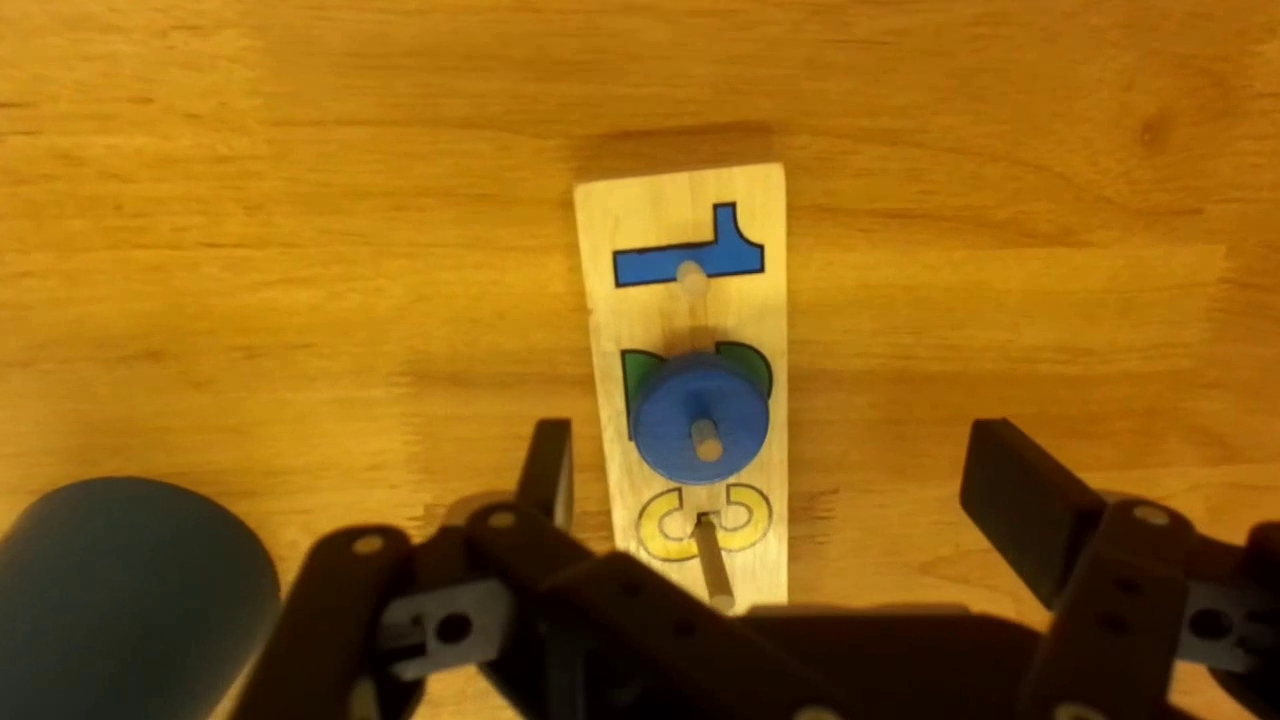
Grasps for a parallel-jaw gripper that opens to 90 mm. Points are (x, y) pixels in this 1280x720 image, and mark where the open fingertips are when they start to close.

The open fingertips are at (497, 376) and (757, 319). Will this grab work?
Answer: No

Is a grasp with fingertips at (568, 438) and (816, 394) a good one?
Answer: Yes

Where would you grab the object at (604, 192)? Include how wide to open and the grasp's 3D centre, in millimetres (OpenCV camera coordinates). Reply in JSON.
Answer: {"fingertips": [[560, 426], [818, 398]], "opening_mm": 74, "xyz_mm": [14, 14, 210]}

